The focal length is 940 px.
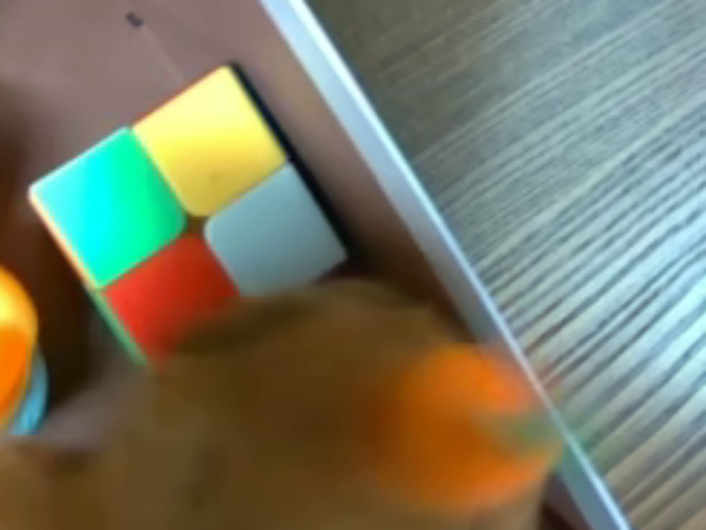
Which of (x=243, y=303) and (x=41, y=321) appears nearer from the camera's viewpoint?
(x=243, y=303)

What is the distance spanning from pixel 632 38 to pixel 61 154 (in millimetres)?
166

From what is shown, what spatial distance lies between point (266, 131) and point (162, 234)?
3.1 cm

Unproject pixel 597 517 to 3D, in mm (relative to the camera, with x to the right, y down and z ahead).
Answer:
(44, 47, 184)

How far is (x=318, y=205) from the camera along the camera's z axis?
0.656ft

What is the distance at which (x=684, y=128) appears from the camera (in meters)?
0.293

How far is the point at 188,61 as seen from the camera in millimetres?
232

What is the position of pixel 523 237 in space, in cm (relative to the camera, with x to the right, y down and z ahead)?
(4.6, -0.8, 27.6)

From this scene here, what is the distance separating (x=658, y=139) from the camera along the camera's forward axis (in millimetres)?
290

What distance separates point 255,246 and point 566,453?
7.2 centimetres

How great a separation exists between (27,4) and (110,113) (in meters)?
0.034

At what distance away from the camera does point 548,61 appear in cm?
27.6

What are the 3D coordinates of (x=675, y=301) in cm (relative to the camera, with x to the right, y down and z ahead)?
(9.3, 1.1, 29.5)

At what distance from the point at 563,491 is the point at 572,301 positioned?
0.104 m

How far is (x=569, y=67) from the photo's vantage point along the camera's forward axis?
0.278 m

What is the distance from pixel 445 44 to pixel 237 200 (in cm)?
9.9

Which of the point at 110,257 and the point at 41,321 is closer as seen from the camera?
the point at 110,257

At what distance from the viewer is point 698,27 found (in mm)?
293

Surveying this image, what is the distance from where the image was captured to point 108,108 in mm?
232

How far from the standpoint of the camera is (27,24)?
0.734ft
